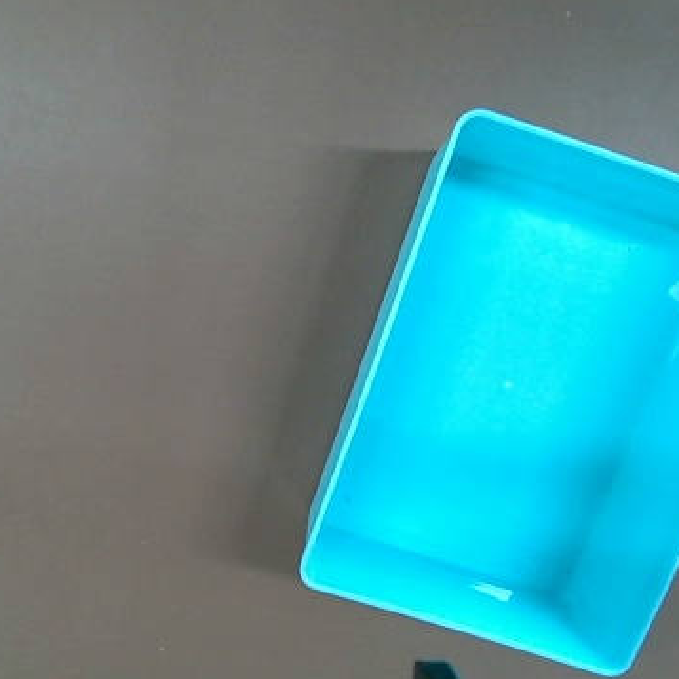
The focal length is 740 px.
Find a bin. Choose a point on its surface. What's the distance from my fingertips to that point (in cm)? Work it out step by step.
Where the fingertips would meet: at (203, 678), depth ~ 16.4 cm
Bin: at (563, 390), depth ~ 56.8 cm
Forward = object depth - fingertip depth = 56.8 - 16.4 = 40.4 cm
Right of the fingertips ~ 25.2 cm
Down from the fingertips ~ -7.5 cm
Distance = sqrt(forward**2 + right**2 + down**2) = sqrt(40.4**2 + 25.2**2 + (-7.5)**2) = 48.2 cm
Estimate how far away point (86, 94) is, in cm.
53.3
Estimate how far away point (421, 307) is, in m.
0.558
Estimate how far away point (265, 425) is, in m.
0.583
